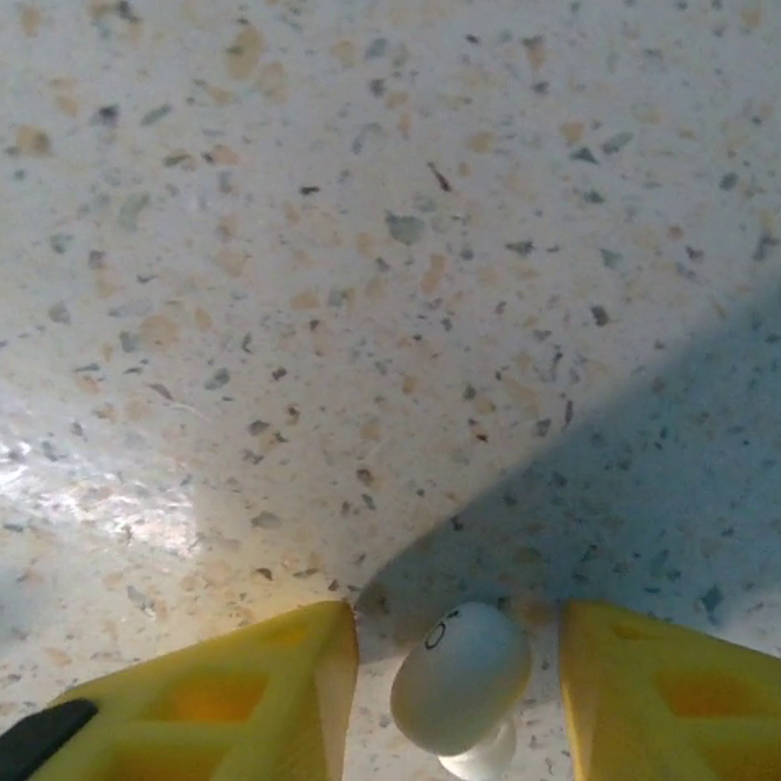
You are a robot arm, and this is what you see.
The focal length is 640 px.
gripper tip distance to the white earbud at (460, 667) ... 0.9 centimeters
